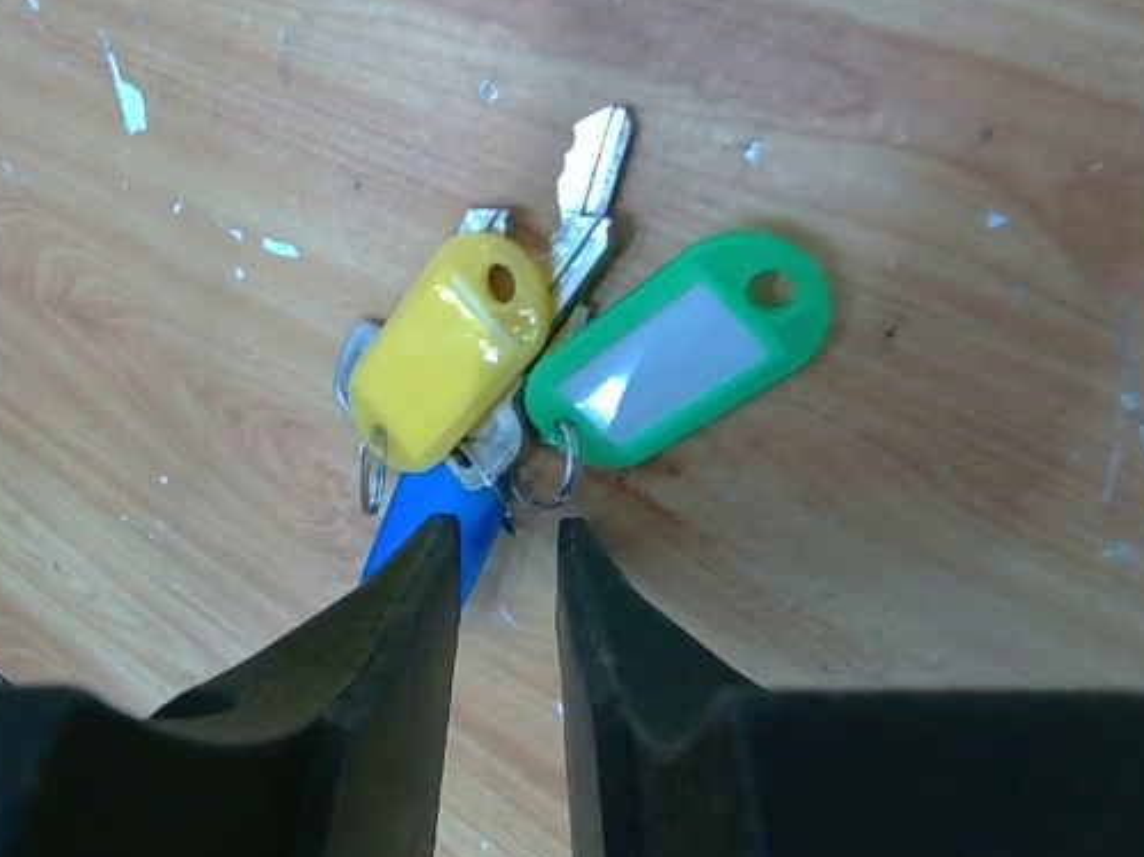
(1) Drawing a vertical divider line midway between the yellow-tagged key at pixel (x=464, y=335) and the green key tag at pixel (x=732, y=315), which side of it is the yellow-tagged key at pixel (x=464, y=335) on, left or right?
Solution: left
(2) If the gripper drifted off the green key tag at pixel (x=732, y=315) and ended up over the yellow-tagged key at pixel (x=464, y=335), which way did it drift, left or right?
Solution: left
